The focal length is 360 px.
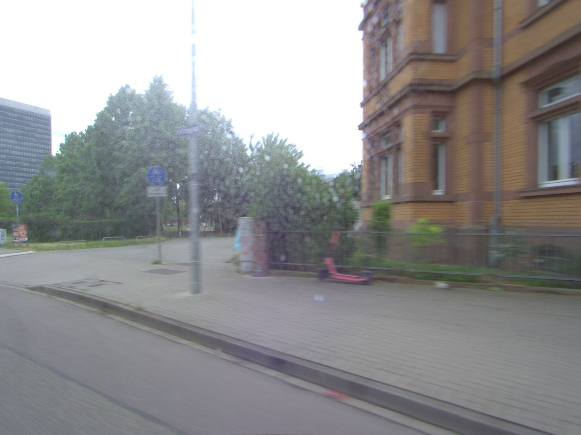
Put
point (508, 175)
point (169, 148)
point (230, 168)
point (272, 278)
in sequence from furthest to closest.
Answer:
point (230, 168)
point (169, 148)
point (508, 175)
point (272, 278)

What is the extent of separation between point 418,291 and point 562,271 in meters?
2.50

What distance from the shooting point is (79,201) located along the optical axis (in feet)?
116

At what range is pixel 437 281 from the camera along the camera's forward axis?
7.17m

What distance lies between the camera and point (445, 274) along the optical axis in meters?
7.04

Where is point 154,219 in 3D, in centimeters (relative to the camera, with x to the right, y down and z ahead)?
(-1101, 14, 2828)

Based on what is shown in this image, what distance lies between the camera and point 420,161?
391 inches

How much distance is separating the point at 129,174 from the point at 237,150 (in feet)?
33.6

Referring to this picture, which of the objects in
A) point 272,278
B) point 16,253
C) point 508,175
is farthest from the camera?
point 16,253

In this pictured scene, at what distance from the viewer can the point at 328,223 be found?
339 inches

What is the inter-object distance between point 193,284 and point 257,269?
2.05 metres

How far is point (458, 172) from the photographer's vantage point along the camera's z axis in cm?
1000

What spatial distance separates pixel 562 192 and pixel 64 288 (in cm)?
1053

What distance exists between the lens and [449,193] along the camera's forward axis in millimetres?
10095

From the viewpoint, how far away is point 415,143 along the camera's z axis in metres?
9.95

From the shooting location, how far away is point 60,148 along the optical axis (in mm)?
55218

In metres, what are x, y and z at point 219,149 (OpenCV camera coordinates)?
(-6.28, -5.72, 31.25)

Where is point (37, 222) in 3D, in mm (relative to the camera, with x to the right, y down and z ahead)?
(-16923, 293, 22888)

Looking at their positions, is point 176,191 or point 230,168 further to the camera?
point 176,191

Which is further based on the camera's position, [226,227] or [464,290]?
[226,227]

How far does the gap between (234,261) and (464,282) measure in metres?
7.00

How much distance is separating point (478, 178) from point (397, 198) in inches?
85.9

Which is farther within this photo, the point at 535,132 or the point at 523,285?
the point at 535,132
